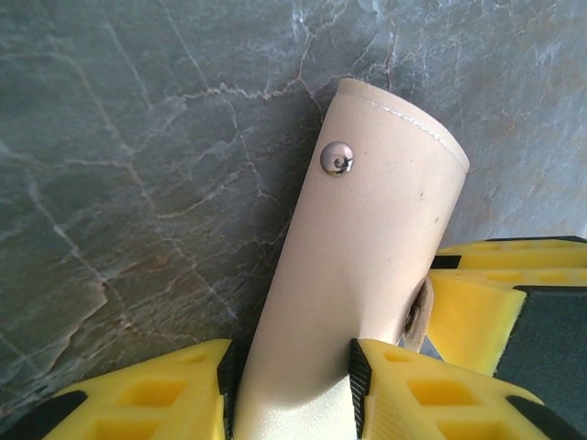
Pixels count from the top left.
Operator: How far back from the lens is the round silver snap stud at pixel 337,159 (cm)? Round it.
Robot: Maybe 8 cm.
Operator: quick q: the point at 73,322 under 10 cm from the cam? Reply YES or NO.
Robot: YES
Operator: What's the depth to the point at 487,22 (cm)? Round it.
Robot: Estimated at 12 cm.
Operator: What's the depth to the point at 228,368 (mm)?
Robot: The camera is 80 mm from the point at 228,368.
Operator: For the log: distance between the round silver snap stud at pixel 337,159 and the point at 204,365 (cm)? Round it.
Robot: 5 cm or so.
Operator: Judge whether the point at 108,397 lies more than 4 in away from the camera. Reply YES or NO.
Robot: NO
